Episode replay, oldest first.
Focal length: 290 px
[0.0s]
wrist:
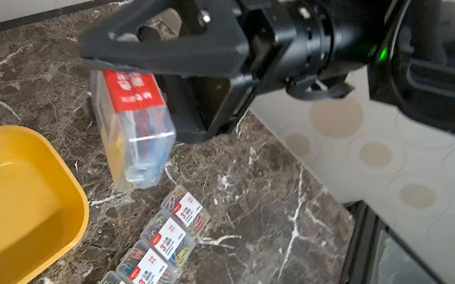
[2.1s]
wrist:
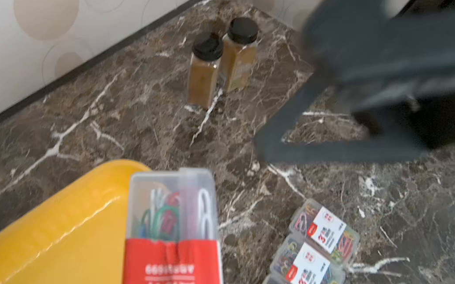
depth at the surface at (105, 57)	497 mm
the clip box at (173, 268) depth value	68 mm
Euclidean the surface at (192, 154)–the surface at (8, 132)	272 mm
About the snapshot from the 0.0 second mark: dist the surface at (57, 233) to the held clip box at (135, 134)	293 mm
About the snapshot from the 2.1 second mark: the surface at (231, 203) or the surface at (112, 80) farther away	the surface at (112, 80)
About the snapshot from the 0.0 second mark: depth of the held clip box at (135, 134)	129 mm
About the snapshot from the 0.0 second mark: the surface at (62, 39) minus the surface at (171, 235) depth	97 mm
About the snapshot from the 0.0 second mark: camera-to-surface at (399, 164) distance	692 mm
